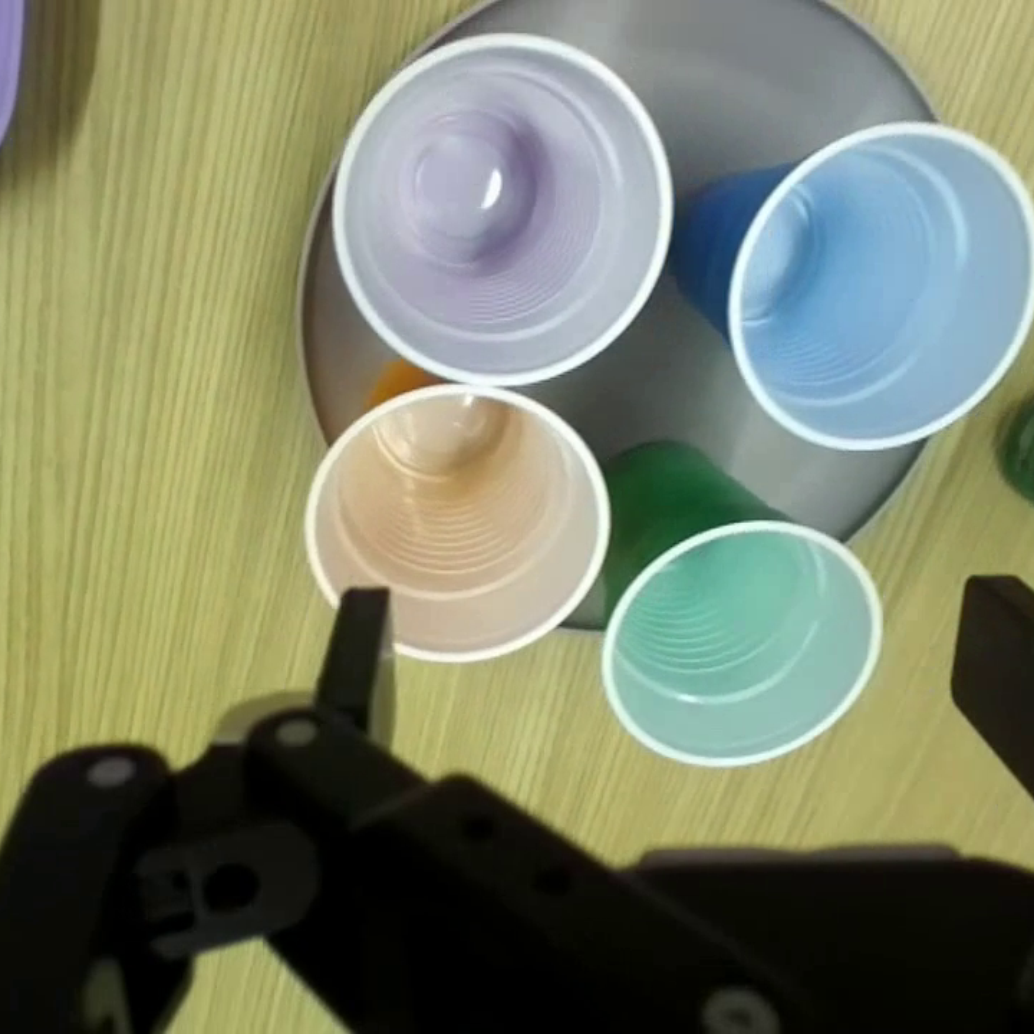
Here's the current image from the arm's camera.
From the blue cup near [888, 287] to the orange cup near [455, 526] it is 6.9 inches.
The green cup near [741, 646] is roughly 3.4 inches across.
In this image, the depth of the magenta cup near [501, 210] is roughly 15.6 inches.
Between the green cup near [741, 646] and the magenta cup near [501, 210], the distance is 7.4 inches.
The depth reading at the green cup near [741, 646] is 15.5 inches.
